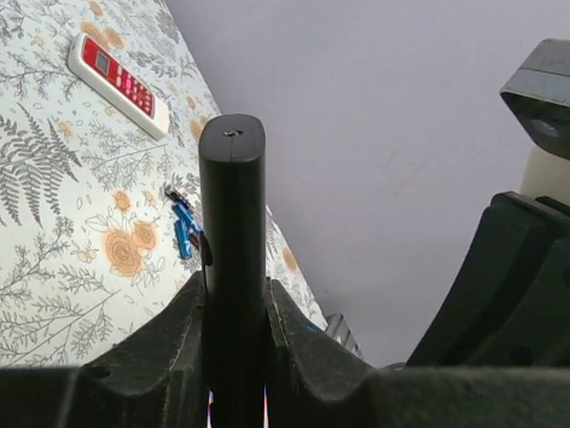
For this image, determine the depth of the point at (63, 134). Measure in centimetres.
40.2 cm
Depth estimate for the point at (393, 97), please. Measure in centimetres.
72.4 cm
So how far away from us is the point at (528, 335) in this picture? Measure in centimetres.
16.8 cm
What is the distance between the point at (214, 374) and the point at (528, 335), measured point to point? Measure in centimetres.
11.5 cm
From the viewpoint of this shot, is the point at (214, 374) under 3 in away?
No
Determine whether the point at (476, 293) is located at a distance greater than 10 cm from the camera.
Yes
